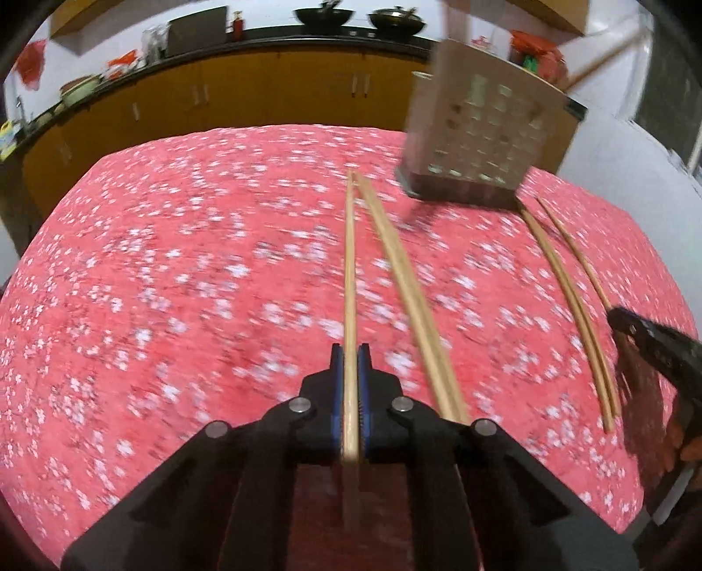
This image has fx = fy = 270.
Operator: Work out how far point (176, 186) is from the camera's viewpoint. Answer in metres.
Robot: 0.209 m.
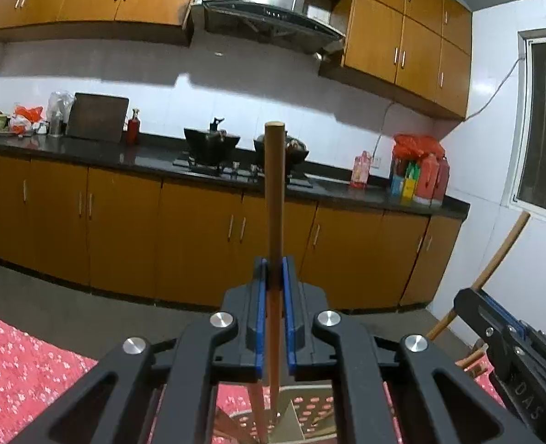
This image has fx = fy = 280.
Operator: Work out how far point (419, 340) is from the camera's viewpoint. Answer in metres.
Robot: 0.069 m.
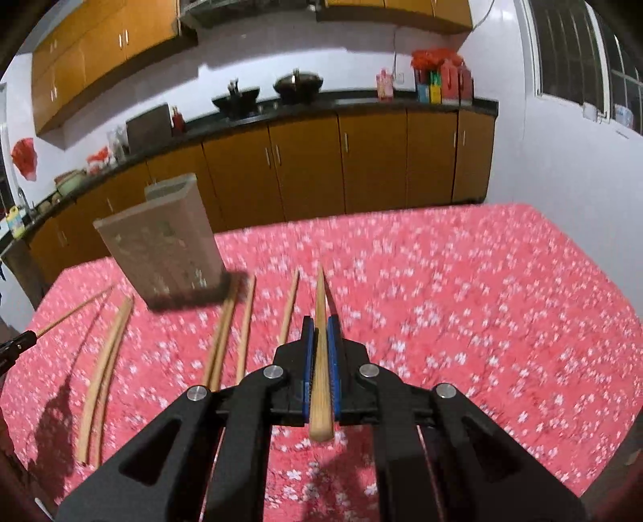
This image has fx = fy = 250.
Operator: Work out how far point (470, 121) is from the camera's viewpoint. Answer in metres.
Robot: 1.237 m.
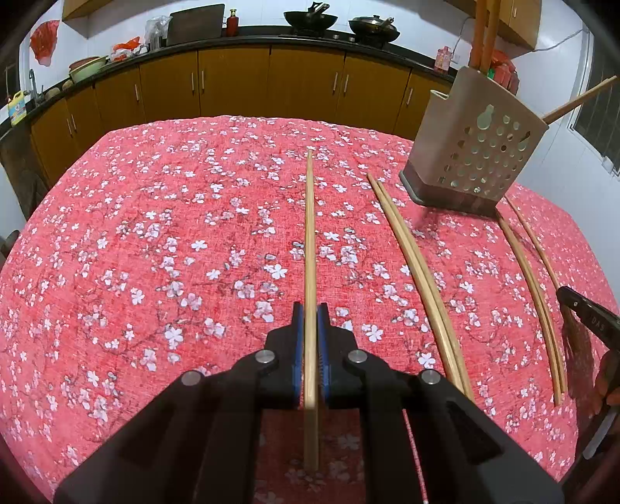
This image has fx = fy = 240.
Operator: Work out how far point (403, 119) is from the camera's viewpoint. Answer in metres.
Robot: 1.189 m.
